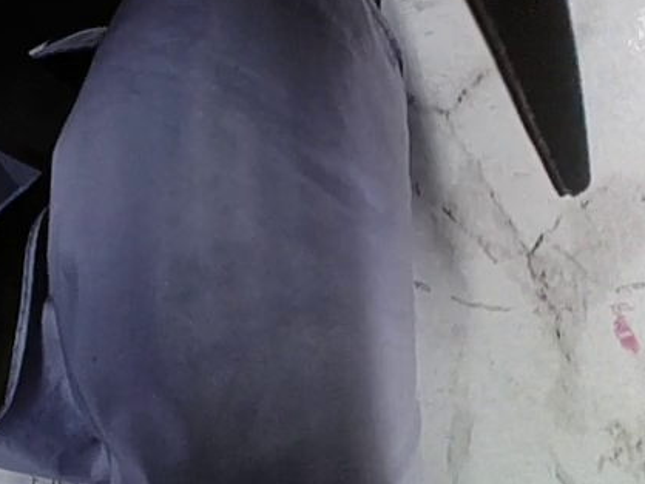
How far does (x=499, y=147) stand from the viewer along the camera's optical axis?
4.78 inches

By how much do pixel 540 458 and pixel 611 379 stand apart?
0.02m

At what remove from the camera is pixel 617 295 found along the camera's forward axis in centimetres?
10.6

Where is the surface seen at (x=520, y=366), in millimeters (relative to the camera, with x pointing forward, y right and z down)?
(112, 46, 29)

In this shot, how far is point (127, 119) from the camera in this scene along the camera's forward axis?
0.06m

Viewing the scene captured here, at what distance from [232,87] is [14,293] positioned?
5.2 cm

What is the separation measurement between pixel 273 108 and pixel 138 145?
0.02m

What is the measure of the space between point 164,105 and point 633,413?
0.11 m

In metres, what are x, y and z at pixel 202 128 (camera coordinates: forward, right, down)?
(0.060, -0.014, -0.014)

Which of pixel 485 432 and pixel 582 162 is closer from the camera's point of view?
pixel 582 162

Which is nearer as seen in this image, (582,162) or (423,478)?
(582,162)

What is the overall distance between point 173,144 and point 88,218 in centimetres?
1.4

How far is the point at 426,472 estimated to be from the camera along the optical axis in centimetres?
11.6

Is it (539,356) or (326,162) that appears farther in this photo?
(539,356)

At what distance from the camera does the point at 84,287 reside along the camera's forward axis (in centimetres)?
5.8

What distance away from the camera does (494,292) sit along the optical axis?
4.61 inches

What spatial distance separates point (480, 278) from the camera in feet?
0.39

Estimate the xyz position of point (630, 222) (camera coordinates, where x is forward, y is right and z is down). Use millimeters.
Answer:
(107, 72, -4)

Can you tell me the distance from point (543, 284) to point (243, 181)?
0.268 feet

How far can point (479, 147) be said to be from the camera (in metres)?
0.12

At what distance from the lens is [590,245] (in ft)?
0.36
